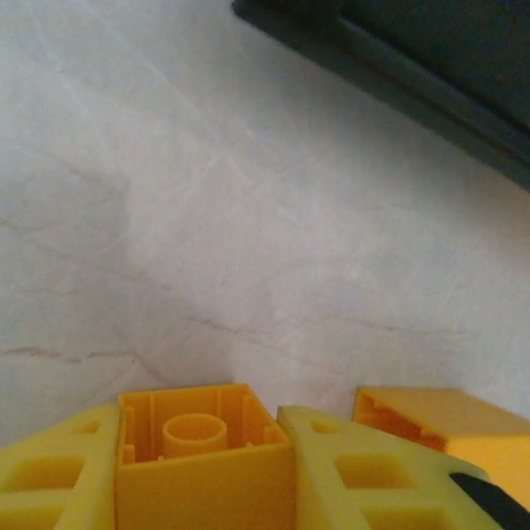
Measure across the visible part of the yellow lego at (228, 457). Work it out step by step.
Physical size: about 2.8 cm
Edge pixels: (117, 457), (293, 457)
Apparent size = 293 - 117 = 176 px
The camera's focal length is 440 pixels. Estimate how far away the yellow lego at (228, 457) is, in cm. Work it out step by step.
Depth = focal length * physical size / apparent size = 440 * 2.8 / 176 = 7.0 cm
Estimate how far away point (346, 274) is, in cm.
11.8
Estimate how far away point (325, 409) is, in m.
0.121
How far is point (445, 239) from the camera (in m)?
0.127
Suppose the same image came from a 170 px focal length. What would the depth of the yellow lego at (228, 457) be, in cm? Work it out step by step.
Depth = focal length * physical size / apparent size = 170 * 2.8 / 176 = 2.7 cm
